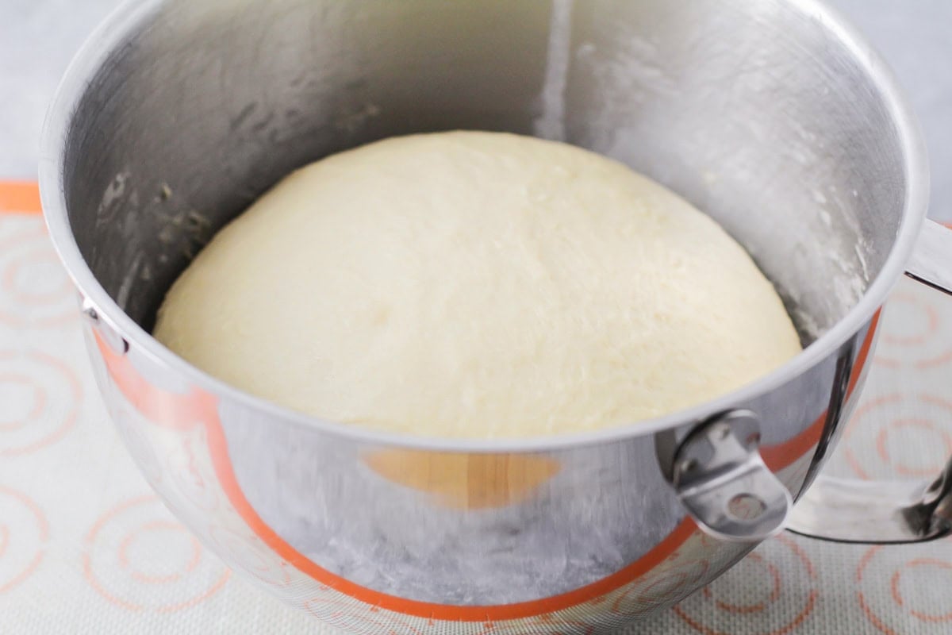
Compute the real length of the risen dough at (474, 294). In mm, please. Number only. 175
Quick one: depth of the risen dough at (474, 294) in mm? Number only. 432
